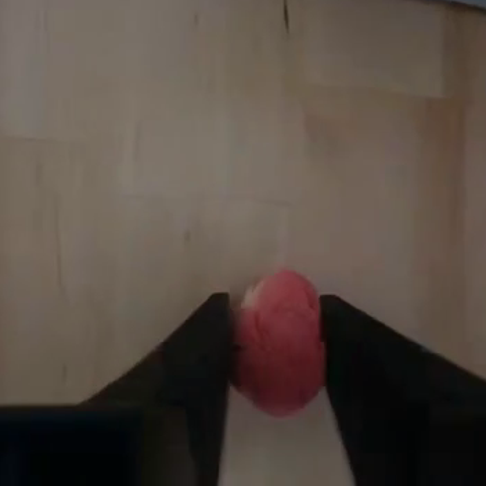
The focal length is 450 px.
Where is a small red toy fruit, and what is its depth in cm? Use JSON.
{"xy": [274, 342], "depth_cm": 9.2}
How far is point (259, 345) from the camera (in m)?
0.092
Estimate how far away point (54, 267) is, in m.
0.109
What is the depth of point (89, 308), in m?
0.109
